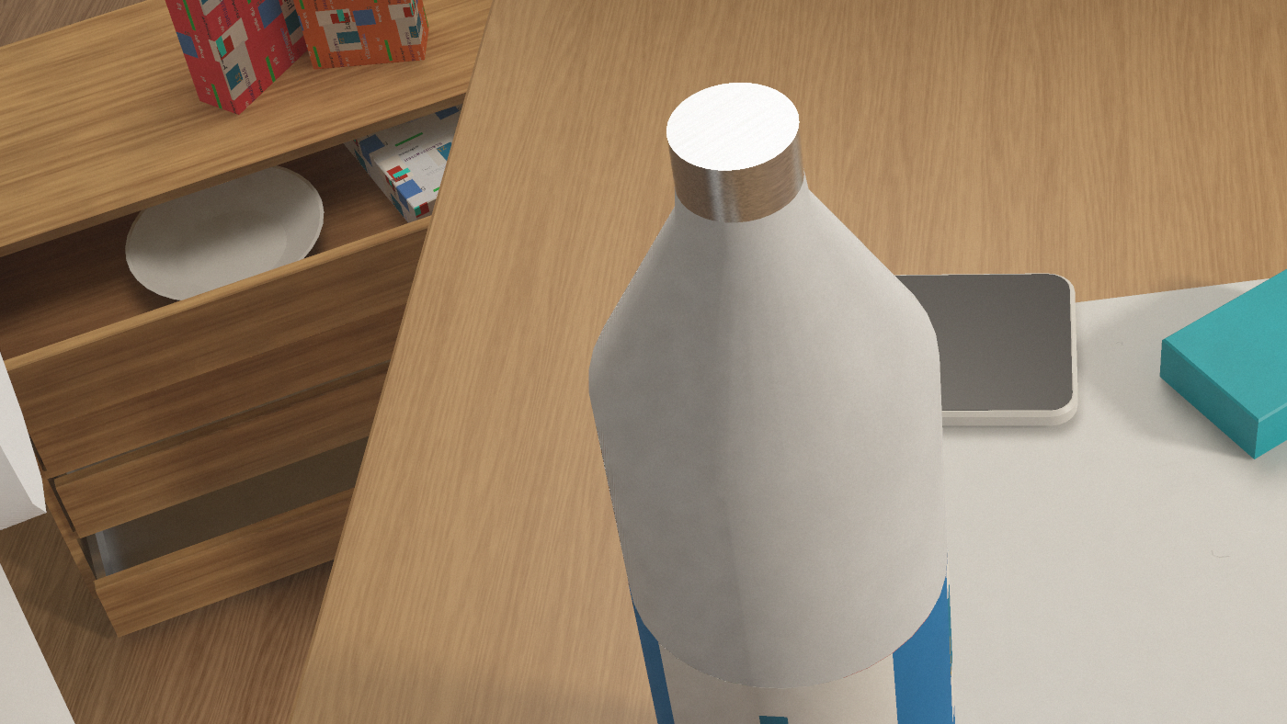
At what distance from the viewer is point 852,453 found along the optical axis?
0.534m

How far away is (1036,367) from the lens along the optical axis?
0.853 metres

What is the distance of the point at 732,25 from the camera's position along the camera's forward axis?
3.387ft

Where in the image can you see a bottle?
[774, 446]

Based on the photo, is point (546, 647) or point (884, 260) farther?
point (884, 260)

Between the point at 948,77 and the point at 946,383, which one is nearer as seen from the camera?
the point at 946,383

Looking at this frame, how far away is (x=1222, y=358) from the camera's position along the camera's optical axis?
2.713ft

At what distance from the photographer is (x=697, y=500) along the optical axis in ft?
1.770

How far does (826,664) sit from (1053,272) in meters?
0.354

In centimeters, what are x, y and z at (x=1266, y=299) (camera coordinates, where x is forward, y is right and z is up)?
(84.4, 23.3, 2.3)

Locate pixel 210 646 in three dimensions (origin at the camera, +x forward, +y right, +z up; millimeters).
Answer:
(1954, -376, -247)

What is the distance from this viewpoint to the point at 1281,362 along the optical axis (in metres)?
0.822

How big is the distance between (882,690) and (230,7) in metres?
1.255

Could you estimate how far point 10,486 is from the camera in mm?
368

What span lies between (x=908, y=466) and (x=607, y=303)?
0.380 metres

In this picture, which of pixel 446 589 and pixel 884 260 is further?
pixel 884 260

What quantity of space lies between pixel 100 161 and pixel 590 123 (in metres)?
0.879

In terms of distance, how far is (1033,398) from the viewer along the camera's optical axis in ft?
2.766
